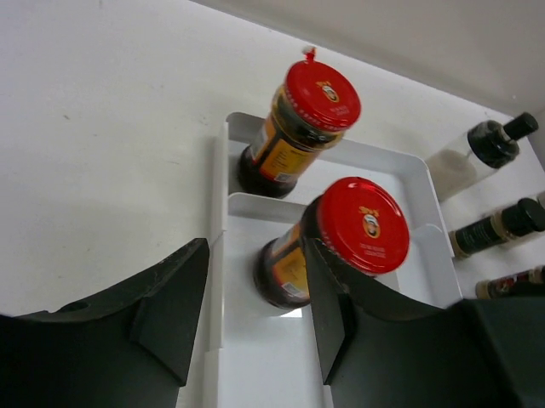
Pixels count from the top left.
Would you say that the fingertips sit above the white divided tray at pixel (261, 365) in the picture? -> Yes.
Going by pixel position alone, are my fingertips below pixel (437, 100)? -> Yes.
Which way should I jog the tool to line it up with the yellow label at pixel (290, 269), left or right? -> The yellow label at pixel (290, 269)? right.
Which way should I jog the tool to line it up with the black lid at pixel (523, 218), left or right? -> The black lid at pixel (523, 218)? right.
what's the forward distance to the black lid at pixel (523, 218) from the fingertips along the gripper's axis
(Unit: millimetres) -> Looks like 135 millimetres.
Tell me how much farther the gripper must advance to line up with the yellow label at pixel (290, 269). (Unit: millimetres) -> About 39 millimetres, forward only.
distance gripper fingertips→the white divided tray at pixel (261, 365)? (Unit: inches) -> My estimate: 6.8 inches.
